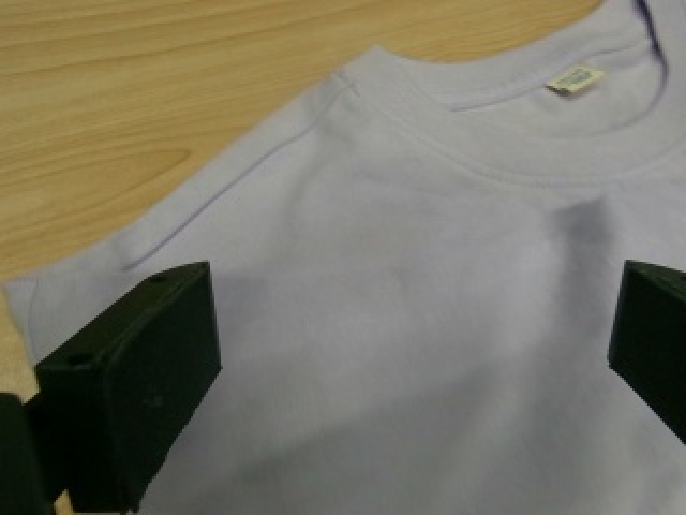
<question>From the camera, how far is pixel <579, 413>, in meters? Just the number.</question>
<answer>0.120</answer>
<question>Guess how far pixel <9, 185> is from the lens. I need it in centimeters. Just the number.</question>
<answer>14.7</answer>
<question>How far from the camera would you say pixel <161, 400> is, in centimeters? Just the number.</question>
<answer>7.7</answer>
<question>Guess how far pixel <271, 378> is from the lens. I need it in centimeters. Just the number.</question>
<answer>12.3</answer>
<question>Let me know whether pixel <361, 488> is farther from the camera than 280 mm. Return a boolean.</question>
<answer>False</answer>
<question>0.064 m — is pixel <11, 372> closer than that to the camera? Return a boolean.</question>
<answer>False</answer>
